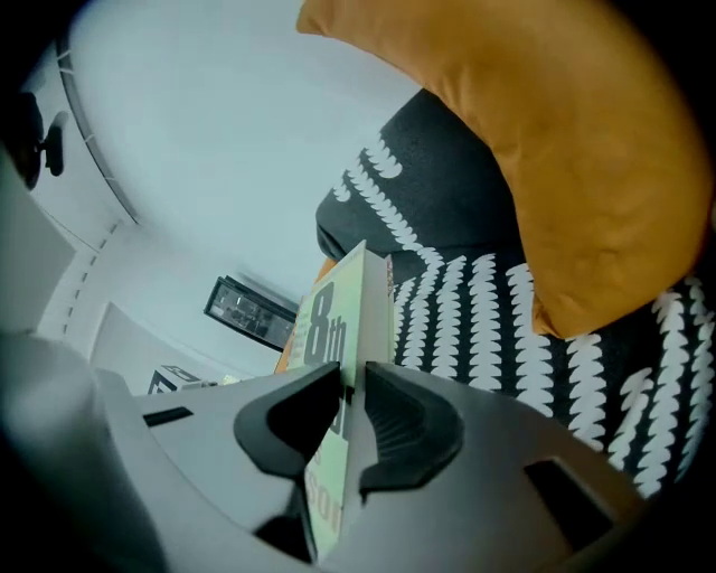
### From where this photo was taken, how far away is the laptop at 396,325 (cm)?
not in frame

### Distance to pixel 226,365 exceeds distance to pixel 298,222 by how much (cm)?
99.8 cm

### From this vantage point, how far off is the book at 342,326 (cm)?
13.0 cm

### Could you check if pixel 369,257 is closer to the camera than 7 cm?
no

